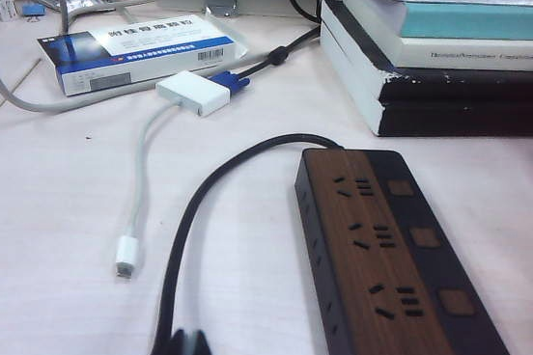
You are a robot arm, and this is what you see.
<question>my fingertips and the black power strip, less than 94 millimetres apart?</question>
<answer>No</answer>
